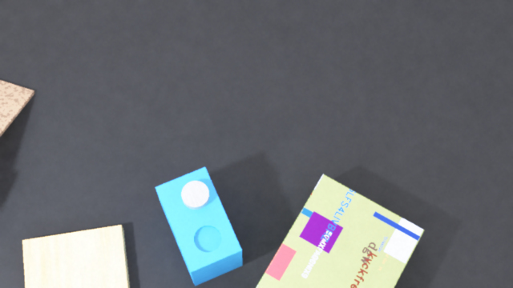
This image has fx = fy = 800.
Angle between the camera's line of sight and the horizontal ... 69°
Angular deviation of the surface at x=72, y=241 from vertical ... 90°
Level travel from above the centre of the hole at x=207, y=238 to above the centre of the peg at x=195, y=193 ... 4.4 centimetres
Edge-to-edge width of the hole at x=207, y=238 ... 2.7 centimetres
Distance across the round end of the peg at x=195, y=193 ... 2.7 centimetres
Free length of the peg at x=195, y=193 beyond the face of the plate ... 1.0 centimetres
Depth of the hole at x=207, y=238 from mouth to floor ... 0.5 centimetres
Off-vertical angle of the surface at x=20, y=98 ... 64°
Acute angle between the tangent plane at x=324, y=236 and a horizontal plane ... 0°
